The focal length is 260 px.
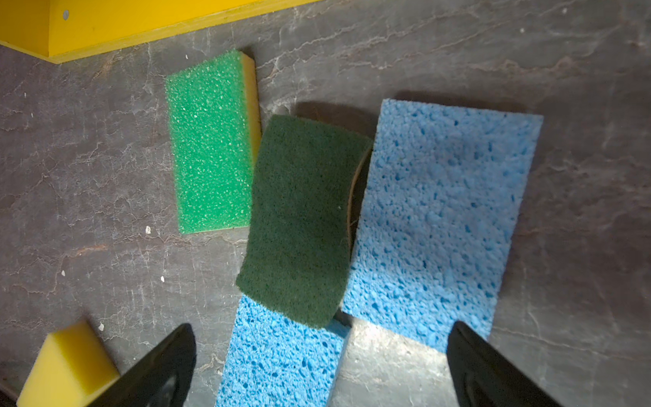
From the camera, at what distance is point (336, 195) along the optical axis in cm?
14.8

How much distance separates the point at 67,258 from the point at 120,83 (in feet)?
0.616

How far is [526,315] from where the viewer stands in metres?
0.140

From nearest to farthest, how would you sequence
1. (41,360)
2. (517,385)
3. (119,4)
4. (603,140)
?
(517,385), (603,140), (119,4), (41,360)

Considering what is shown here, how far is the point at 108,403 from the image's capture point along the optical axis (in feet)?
0.204

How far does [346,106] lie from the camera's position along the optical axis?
0.551ft

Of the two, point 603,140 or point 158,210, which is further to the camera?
point 158,210

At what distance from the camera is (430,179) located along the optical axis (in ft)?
0.457

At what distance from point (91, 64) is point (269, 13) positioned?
0.704 feet

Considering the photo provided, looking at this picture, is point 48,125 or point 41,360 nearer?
point 41,360

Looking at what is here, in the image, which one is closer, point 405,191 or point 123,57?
point 405,191

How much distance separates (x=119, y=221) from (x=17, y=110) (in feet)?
0.752

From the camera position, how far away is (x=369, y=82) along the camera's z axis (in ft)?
0.533

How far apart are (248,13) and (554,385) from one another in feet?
0.926

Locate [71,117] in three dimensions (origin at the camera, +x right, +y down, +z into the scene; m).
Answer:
(-0.276, -0.087, 0.269)

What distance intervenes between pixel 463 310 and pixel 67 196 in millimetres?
380

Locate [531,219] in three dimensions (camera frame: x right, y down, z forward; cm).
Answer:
(10.6, 0.7, 13.8)

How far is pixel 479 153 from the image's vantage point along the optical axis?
0.131 meters

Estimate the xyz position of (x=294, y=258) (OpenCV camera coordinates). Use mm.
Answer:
(-18, 30, 156)

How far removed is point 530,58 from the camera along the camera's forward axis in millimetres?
135

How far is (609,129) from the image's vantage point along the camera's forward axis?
12.6cm

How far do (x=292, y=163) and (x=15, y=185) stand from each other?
400 millimetres

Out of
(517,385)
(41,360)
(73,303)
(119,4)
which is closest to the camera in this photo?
(517,385)
